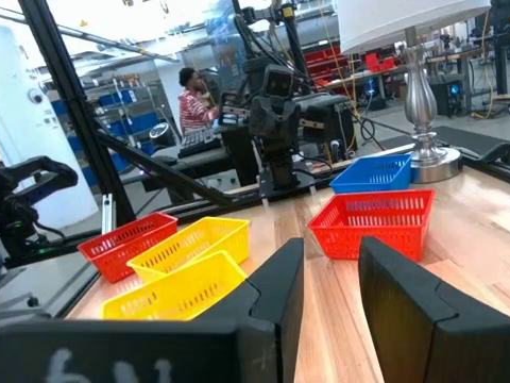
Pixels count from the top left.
Should the hand be moved left or right to match up with the yellow basket at (173, 298)?
A: left B: right

A: left

quick one: wrist camera frame, up or down for the fingers to point at the yellow basket at (173, 298)
A: down B: up

A: down

How far does the TCP still need to travel forward to reach the level of the yellow basket at (173, 298)?
A: 109.4 centimeters B: 52.3 centimeters C: 12.0 centimeters D: 25.1 centimeters

D: 25.1 centimeters

